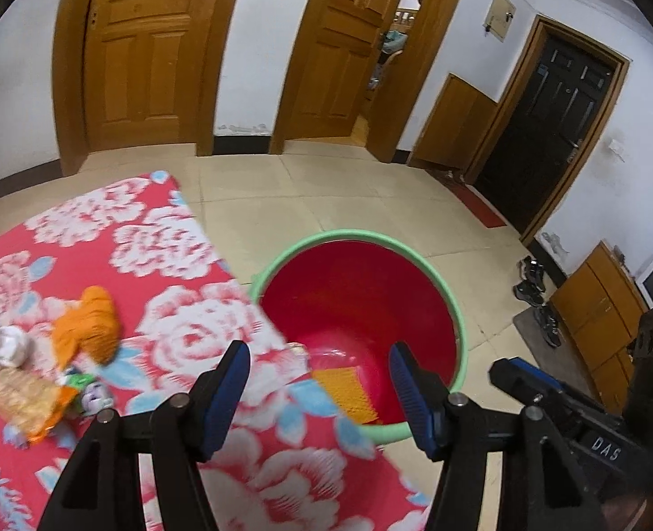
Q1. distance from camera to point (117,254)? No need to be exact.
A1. 205 mm.

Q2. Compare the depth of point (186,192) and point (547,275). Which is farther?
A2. Point (547,275).

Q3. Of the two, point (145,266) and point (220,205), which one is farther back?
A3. Point (220,205).

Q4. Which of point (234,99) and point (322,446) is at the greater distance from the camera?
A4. Point (234,99).

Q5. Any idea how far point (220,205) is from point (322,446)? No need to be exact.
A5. 1182 mm.

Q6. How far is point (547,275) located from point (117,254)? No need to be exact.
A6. 2476 mm.

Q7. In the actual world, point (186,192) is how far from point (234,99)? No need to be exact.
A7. 588 mm.

